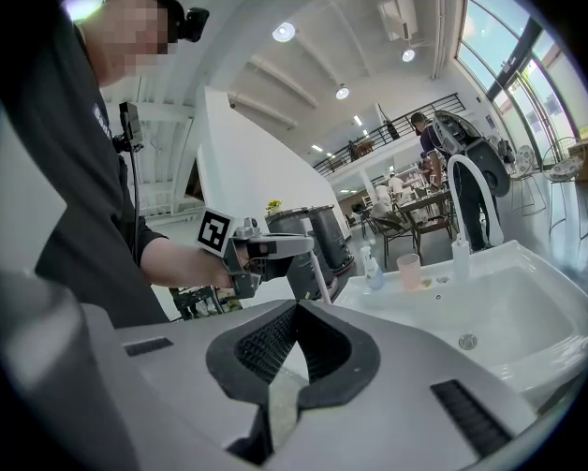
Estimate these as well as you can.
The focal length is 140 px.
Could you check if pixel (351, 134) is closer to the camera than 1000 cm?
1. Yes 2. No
1.
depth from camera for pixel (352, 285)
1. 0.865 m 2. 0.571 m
2.
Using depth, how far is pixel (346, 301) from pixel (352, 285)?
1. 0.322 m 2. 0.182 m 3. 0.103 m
3.
